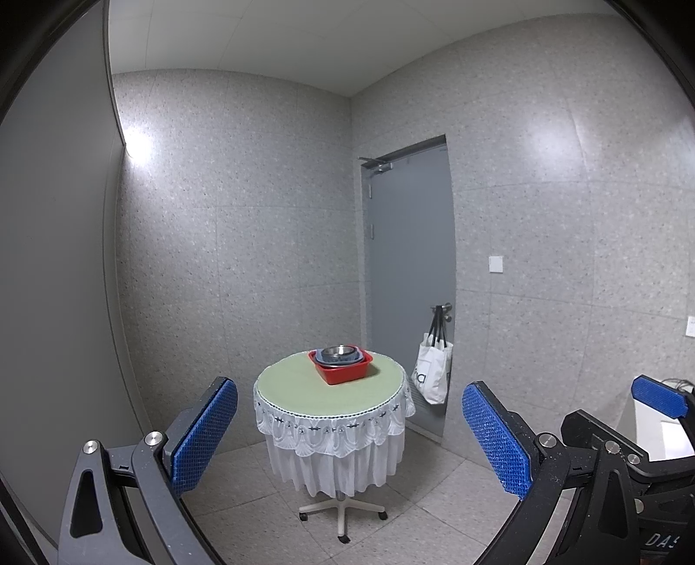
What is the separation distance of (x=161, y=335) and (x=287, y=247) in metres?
1.092

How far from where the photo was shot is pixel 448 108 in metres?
1.205

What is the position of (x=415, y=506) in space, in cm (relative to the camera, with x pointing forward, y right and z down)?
(103.5, 37.4, 107.9)

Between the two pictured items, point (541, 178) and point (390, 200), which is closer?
point (541, 178)

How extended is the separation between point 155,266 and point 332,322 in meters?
1.435

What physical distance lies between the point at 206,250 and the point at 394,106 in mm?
1661

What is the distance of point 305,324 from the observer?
2.087 m

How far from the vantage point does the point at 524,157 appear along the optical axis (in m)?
0.940

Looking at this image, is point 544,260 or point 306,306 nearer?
point 544,260

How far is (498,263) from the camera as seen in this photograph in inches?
48.83

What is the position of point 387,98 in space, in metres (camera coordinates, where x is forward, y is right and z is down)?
(1.583, 0.332, -1.504)

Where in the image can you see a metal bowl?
(340, 350)

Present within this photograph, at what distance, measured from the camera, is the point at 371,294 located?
7.725 feet

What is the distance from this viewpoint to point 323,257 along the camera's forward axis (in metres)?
2.066

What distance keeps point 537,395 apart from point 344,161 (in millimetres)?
2155

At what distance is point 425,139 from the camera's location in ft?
4.734

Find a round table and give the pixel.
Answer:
(303, 391)

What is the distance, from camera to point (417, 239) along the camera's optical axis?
1.783 metres

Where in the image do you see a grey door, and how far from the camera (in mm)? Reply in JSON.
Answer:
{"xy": [408, 260], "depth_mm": 1912}

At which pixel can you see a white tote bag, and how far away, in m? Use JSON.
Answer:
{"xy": [431, 376], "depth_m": 1.712}

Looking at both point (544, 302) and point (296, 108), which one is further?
point (296, 108)
